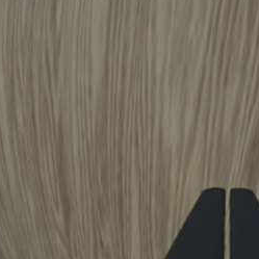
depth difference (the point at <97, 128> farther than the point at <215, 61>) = 4 in.
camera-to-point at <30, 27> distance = 15 in.
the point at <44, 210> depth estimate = 19 in.
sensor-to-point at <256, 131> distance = 10 in.
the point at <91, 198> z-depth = 16 in.
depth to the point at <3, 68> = 17 in.
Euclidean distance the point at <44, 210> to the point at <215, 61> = 15 in.
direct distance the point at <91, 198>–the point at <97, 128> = 4 in.
